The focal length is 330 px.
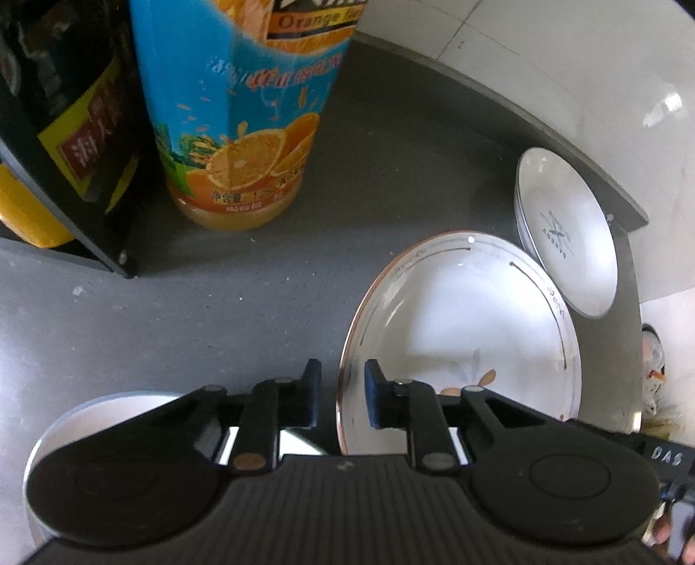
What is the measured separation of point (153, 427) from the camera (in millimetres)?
63

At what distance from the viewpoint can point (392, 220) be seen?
21.1cm

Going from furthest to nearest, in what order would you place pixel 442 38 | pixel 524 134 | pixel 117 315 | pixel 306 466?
pixel 524 134
pixel 442 38
pixel 117 315
pixel 306 466

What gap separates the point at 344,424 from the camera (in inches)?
5.50

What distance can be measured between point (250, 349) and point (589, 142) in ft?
1.233

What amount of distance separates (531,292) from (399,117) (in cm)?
17.4

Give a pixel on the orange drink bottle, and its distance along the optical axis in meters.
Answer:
(243, 131), 0.094 meters

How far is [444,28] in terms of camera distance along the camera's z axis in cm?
18.3

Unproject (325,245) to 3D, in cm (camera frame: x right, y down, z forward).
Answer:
(-1.3, -2.5, 19.3)

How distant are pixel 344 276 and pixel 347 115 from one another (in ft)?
0.424

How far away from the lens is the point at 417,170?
22.9 cm

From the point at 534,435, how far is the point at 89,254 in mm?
195

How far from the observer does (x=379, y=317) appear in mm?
176

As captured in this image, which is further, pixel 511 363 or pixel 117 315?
pixel 511 363

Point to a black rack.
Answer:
[61,199]

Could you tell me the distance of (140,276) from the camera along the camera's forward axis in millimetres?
155

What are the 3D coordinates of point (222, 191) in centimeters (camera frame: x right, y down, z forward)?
(-5.4, -4.2, 13.0)

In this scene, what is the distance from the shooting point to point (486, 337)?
0.209 metres

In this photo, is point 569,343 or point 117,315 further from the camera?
point 569,343
